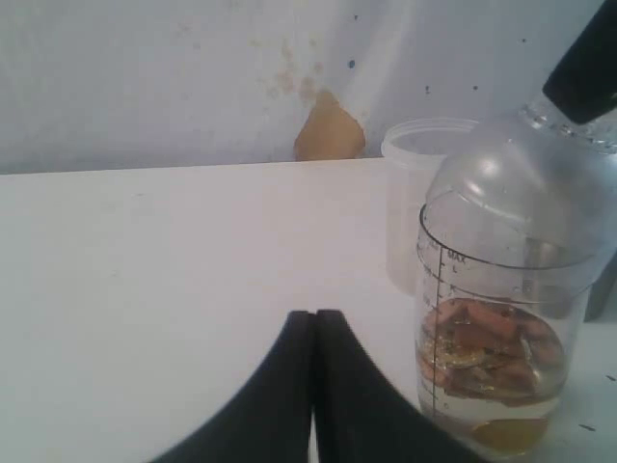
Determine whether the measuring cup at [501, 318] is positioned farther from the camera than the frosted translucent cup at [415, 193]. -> No.
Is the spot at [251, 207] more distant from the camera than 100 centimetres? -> No.
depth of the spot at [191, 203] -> ~61.2 centimetres.
